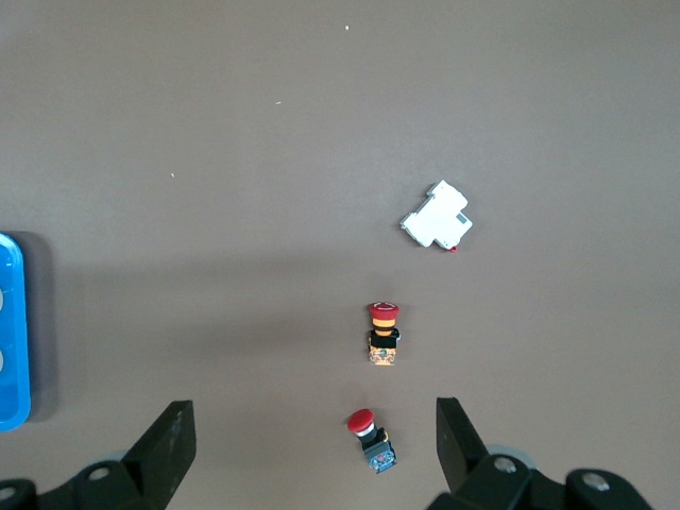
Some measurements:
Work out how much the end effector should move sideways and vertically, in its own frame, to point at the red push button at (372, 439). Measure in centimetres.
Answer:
5.4 right and 23.0 down
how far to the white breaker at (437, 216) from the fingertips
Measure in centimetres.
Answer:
38.4
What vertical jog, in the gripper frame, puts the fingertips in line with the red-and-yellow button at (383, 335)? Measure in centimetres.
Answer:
8.5 down
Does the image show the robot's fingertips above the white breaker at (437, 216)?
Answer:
no
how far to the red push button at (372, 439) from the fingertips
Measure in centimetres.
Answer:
43.3
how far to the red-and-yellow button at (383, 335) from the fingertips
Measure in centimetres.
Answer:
37.8
